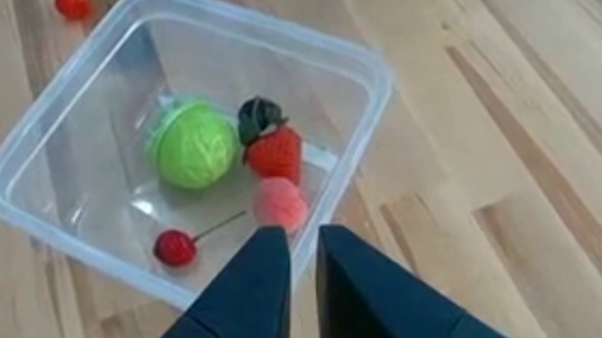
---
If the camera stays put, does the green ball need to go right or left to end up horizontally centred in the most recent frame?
right

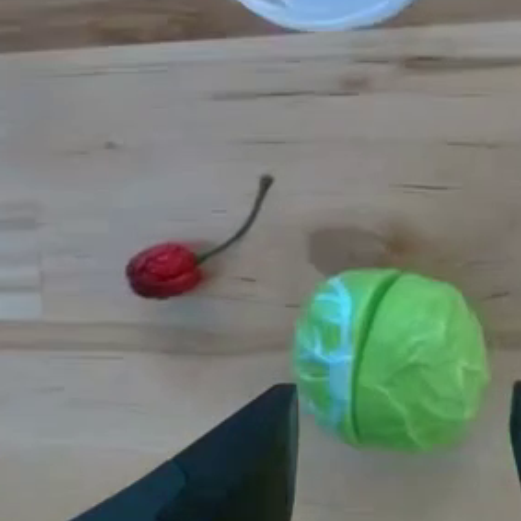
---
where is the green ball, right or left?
right

